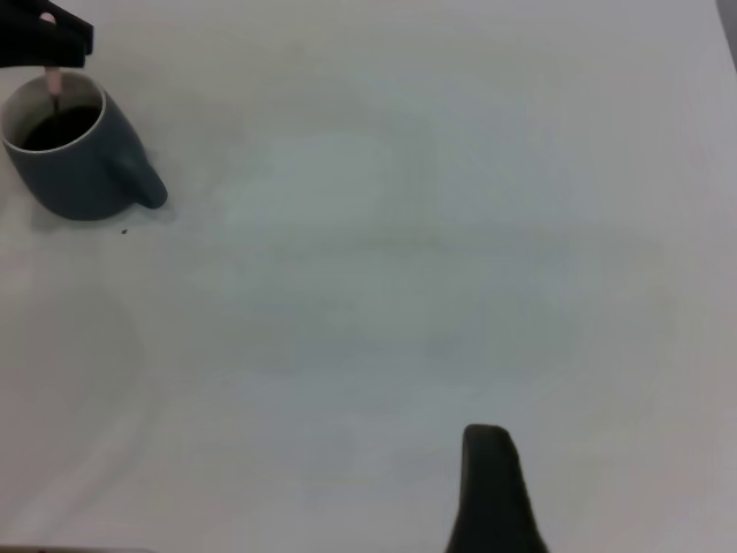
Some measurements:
[request] Is the handle at pixel (129, 169) more than 0.04 m wide, edge to edge? True or false?
[reply] false
[request] How far are the cup at pixel (85, 179) and the handle at pixel (129, 169) from each other? Use a full sentence.
[reply] The segment joining the cup at pixel (85, 179) and the handle at pixel (129, 169) has a length of 0.03 m.
[request] What's the depth of the cup in this frame? Use a full sentence.
[reply] The camera's distance to the cup comes out to 0.48 m.
[request] Depth of the handle at pixel (129, 169) from the viewer? Use a full sentence.
[reply] The handle at pixel (129, 169) is at a depth of 0.48 m.
